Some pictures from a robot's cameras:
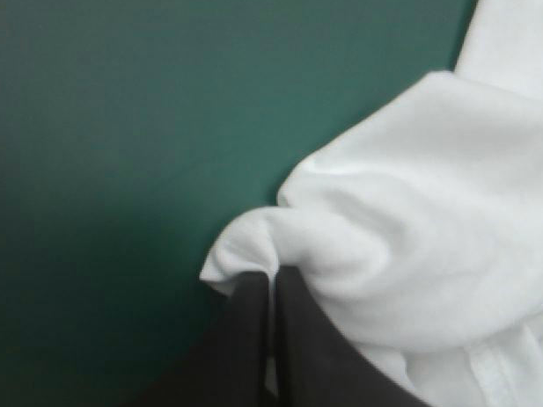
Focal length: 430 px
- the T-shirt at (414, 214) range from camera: 12.2 cm
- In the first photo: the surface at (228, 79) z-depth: 12.8 cm
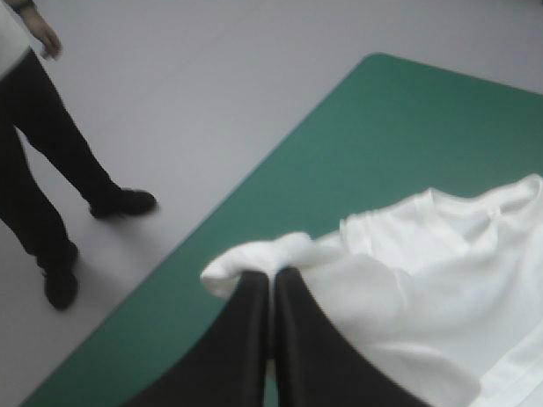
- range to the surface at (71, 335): 156.0 cm
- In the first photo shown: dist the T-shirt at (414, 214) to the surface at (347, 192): 2.0 cm
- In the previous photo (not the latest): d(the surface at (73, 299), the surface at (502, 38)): 15.3 cm
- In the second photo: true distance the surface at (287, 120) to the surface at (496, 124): 132.5 cm
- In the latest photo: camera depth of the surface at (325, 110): 78.8 cm
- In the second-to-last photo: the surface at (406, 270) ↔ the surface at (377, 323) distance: 1.7 cm
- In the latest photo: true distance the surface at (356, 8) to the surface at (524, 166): 203.2 cm
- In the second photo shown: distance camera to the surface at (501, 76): 183.3 cm
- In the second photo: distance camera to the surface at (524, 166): 62.3 cm
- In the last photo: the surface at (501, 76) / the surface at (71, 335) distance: 196.3 cm
